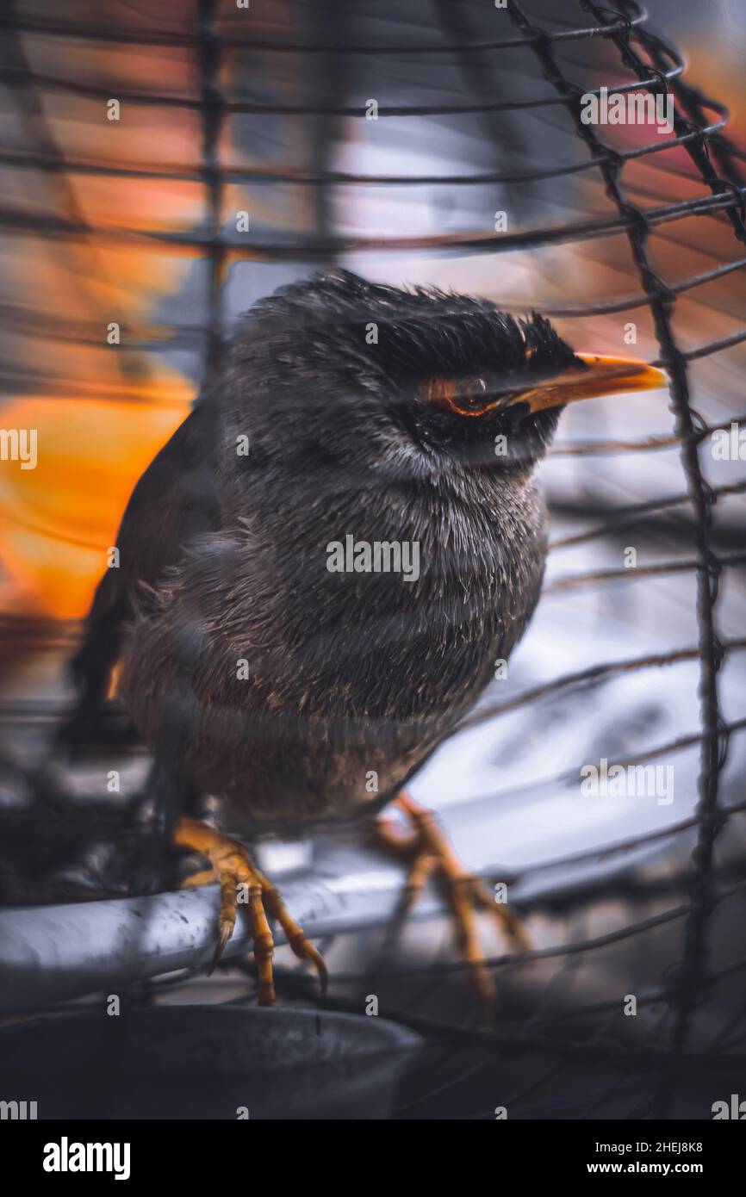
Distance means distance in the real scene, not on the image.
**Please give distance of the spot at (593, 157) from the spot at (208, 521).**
108 millimetres.

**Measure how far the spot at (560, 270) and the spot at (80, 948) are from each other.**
166 millimetres.

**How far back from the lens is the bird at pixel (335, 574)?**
326 millimetres.

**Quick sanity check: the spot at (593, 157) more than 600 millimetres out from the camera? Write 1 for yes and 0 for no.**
0

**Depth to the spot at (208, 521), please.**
328 millimetres.

